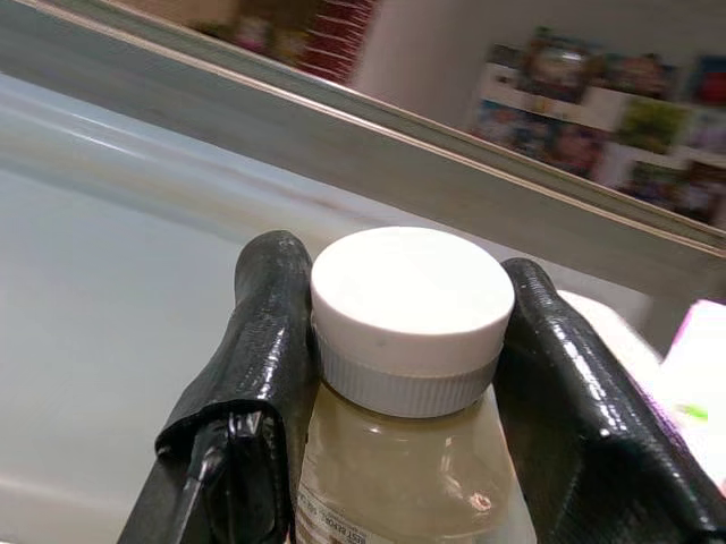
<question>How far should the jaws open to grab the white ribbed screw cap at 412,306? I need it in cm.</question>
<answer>3.1 cm</answer>
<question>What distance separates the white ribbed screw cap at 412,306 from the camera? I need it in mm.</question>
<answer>70 mm</answer>
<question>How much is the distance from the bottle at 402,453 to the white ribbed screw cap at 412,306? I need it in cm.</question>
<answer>2.7 cm</answer>
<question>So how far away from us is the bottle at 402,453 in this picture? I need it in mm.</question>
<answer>78 mm</answer>
